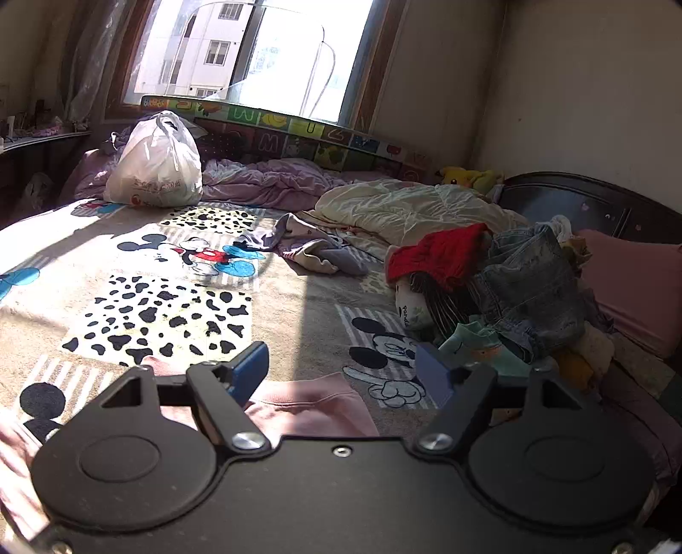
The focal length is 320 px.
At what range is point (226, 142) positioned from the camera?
140.6cm

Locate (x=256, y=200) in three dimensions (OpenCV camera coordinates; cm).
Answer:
(-35.7, -30.5, 125.5)

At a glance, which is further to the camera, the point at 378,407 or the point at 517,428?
the point at 378,407

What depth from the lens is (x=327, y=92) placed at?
1.604 m

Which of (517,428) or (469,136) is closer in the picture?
(517,428)

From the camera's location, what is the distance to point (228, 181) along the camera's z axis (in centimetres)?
123.0

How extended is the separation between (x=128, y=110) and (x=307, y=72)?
41.01 inches

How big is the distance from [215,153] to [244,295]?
3.224 feet

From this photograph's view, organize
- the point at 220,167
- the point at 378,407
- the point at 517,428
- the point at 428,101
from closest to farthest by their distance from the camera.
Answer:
the point at 517,428, the point at 378,407, the point at 220,167, the point at 428,101

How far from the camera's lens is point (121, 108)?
50.18 inches

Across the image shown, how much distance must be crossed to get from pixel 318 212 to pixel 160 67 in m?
1.330

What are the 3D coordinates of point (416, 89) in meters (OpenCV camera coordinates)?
(0.437, -1.108, 1.639)

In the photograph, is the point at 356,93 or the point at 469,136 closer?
the point at 356,93

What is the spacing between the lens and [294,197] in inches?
52.12

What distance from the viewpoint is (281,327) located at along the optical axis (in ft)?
1.824

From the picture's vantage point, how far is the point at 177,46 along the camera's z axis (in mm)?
1272

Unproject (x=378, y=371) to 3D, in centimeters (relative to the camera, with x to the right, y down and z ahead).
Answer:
(5.9, 16.2, 51.3)

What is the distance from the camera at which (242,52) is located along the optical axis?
1.400 m

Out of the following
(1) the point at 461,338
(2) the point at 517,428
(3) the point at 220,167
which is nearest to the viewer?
(2) the point at 517,428

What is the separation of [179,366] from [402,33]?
1.974 m

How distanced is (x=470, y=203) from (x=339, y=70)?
114.9 cm

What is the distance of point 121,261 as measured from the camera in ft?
1.924

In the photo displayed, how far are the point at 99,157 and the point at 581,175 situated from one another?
2140 mm
